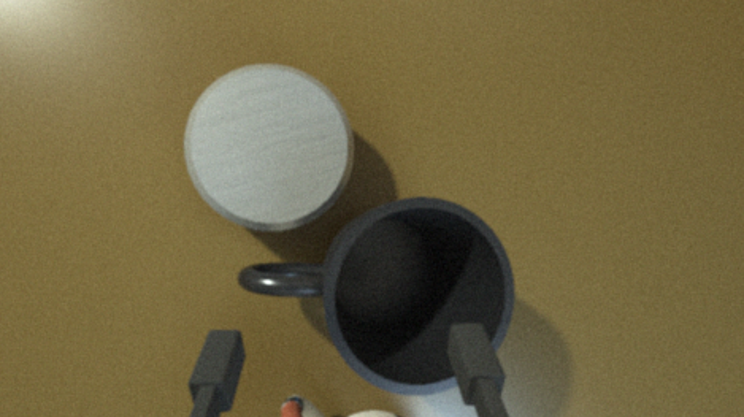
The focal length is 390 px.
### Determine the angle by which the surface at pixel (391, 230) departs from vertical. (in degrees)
89

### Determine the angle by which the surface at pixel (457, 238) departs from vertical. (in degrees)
5

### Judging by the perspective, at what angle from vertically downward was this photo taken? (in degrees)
13

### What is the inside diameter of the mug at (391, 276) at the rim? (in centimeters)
7.6

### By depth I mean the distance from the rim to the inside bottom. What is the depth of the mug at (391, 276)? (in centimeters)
6.7

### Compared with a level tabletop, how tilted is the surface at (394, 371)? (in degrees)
87

